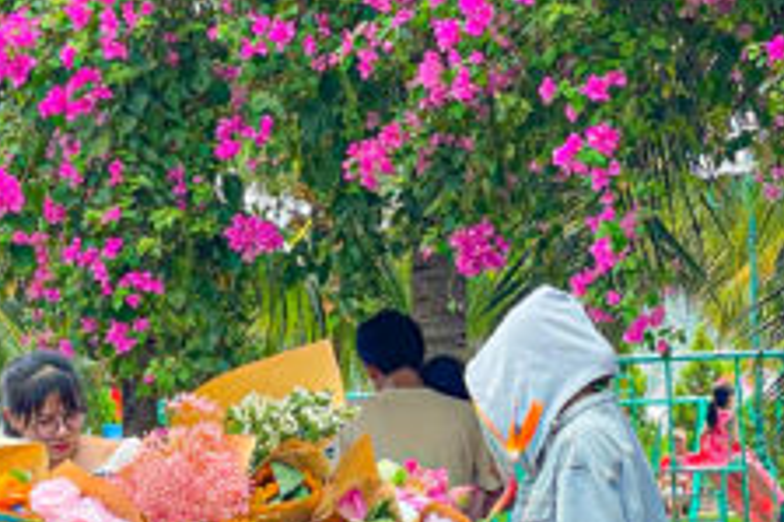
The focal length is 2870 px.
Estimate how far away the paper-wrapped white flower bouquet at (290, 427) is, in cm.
526.2
